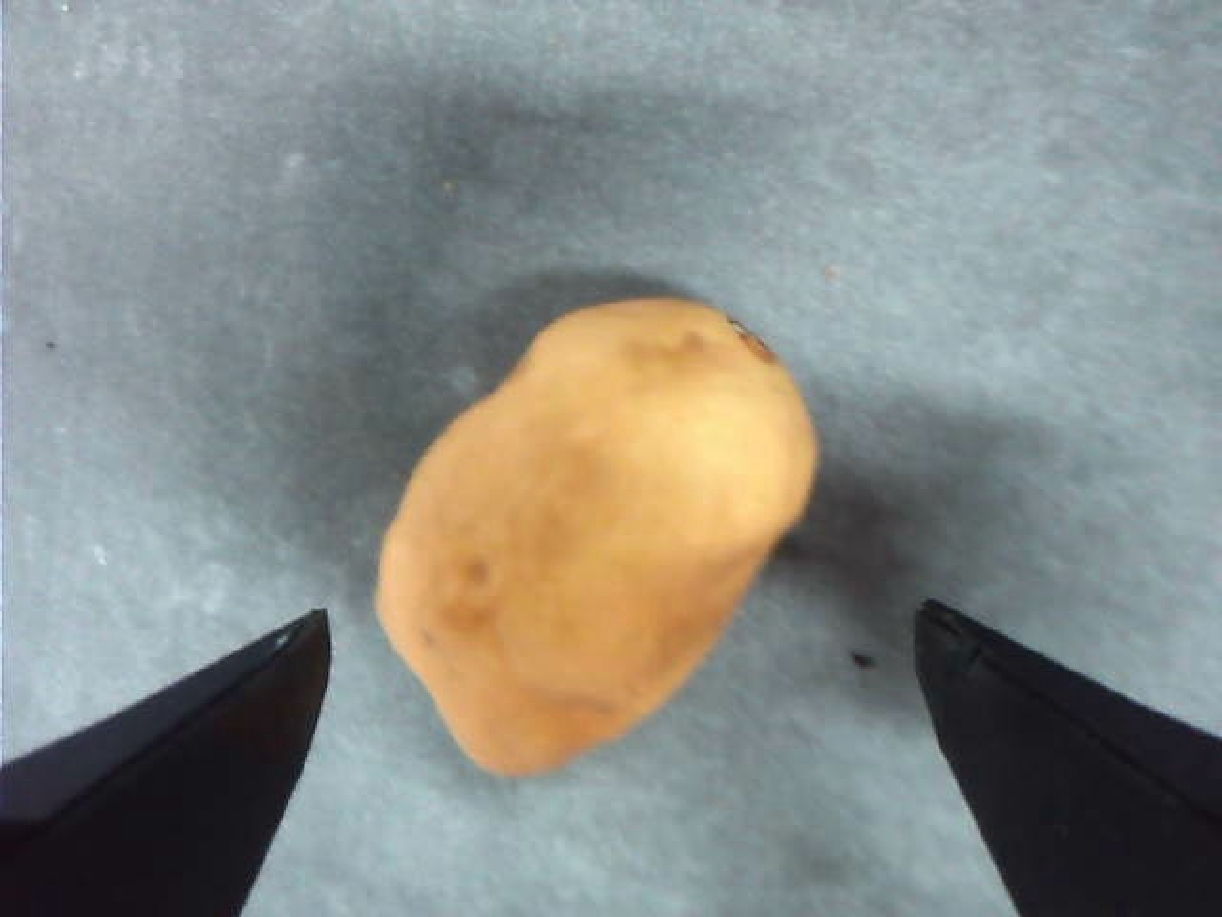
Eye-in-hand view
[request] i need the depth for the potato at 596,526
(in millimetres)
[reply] 138 millimetres
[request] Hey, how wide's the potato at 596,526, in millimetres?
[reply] 61 millimetres
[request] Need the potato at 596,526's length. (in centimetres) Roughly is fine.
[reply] 9 centimetres
